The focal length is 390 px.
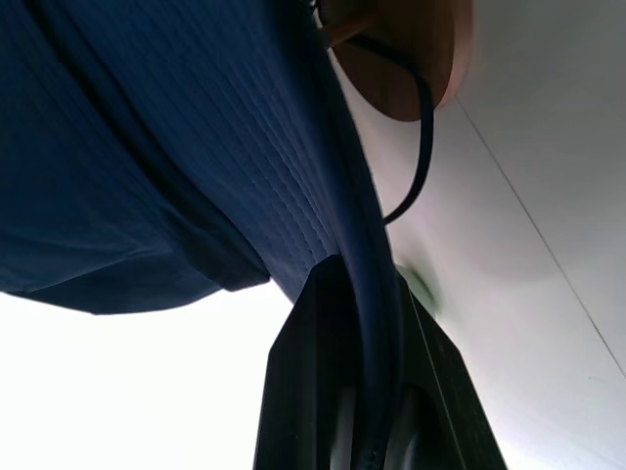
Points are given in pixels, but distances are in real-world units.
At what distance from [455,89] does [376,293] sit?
0.191 meters

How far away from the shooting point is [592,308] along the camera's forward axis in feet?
0.778

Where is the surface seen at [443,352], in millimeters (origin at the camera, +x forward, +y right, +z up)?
(66, 23, -20)

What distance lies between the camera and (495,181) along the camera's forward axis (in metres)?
0.251

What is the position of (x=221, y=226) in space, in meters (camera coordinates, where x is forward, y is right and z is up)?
(0.173, -0.040, 0.004)

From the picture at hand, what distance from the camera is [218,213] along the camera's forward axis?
0.165 meters

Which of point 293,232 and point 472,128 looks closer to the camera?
point 293,232

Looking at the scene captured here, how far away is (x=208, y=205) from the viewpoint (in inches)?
6.42

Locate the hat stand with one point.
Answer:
(411, 55)

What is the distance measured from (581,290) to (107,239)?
0.885 feet

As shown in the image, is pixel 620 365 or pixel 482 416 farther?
pixel 620 365

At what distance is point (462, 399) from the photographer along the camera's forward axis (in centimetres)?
6.1

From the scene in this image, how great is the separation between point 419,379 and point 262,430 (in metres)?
0.025

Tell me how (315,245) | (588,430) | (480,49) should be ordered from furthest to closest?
1. (588,430)
2. (480,49)
3. (315,245)

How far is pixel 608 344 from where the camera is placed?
0.240 meters

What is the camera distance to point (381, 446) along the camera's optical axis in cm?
6.2

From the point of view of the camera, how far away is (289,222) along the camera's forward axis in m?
0.110
